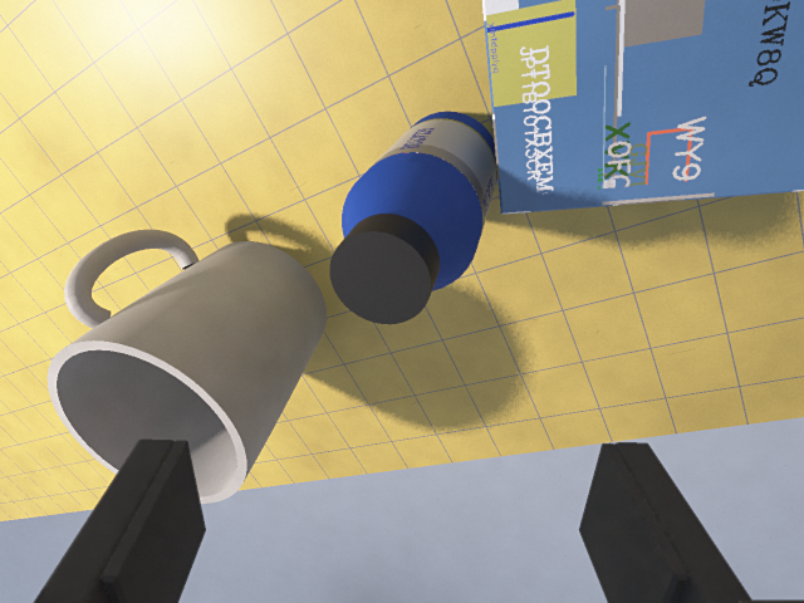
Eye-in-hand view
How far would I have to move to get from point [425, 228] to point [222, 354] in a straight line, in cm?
11.1 centimeters.

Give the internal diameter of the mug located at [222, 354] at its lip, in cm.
8.6 centimeters.

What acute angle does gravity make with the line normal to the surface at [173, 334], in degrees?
87°.

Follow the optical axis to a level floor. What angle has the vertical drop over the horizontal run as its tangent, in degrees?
55°.

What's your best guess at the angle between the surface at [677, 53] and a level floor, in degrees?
0°.

